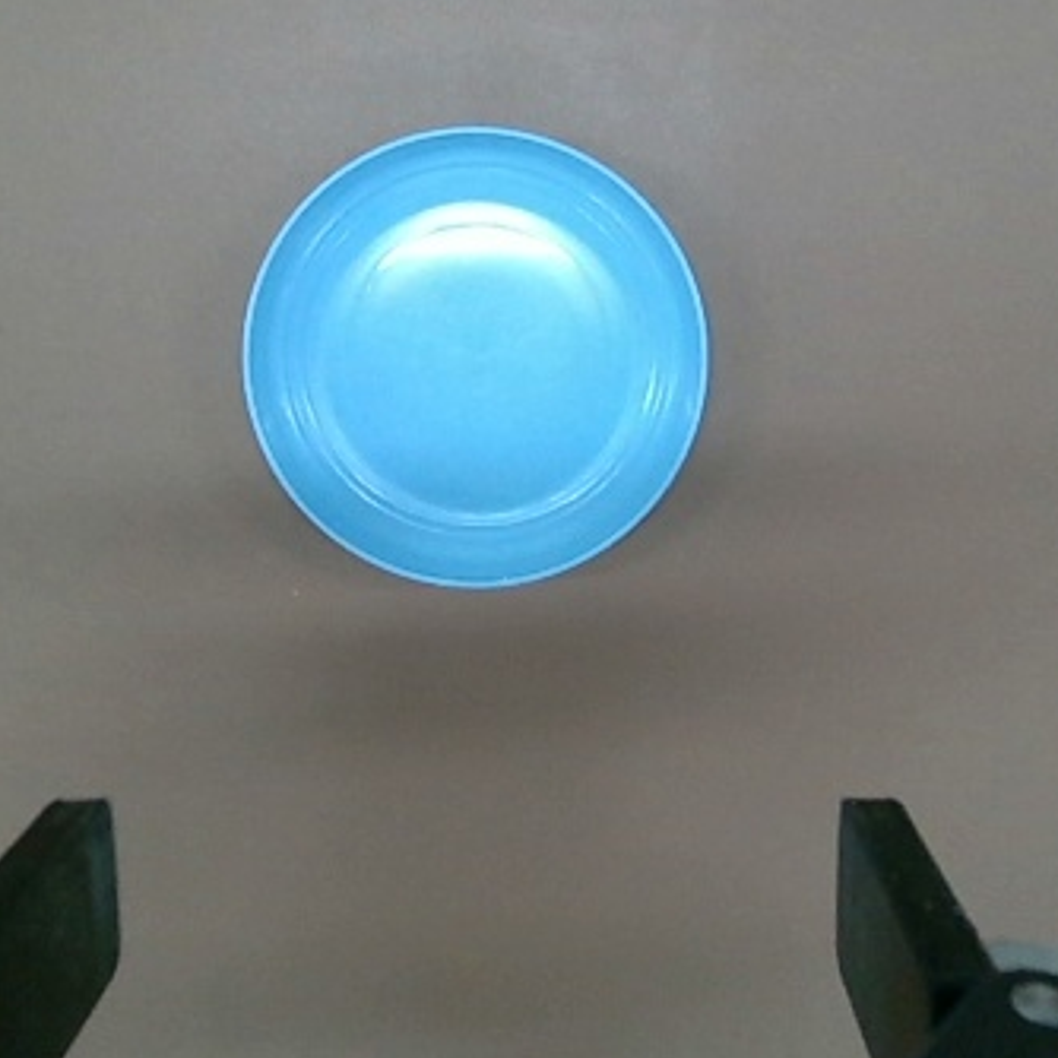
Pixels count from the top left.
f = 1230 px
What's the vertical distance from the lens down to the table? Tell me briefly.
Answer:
The camera is at 54.6 centimeters.
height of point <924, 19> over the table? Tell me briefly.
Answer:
Its height is 0.0 centimeters.
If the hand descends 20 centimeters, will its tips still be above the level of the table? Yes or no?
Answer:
Yes.
